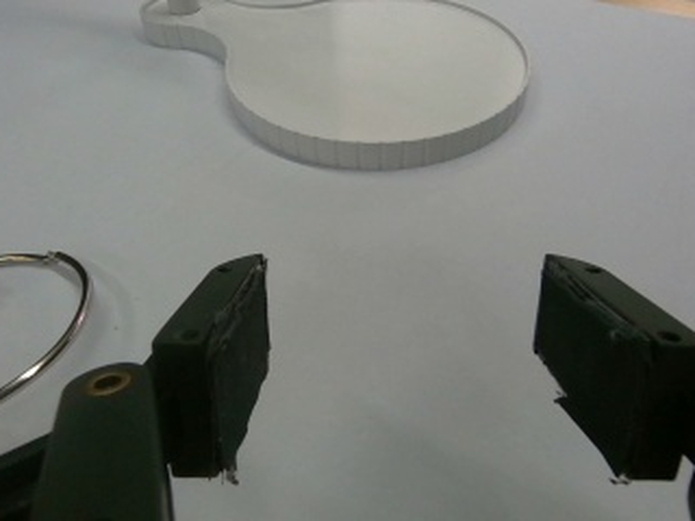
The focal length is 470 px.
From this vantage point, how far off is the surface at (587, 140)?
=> Roughly 23.3 cm.
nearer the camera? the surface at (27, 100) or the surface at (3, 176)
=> The surface at (3, 176) is in front.
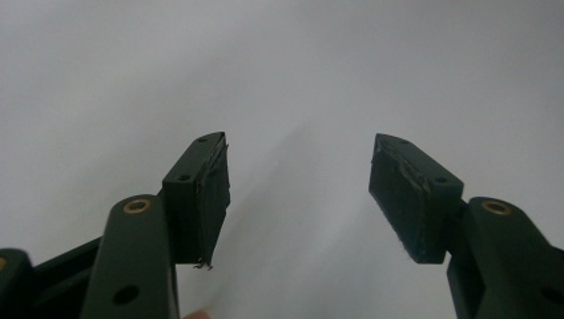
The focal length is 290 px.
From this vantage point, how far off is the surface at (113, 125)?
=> Roughly 15.0 cm.
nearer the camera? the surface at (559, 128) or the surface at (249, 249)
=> The surface at (249, 249) is in front.
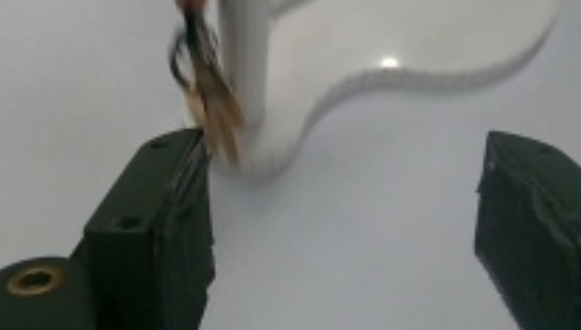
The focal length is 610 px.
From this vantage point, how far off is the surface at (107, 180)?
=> Roughly 28.4 cm.
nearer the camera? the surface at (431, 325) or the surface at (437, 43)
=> The surface at (431, 325) is in front.
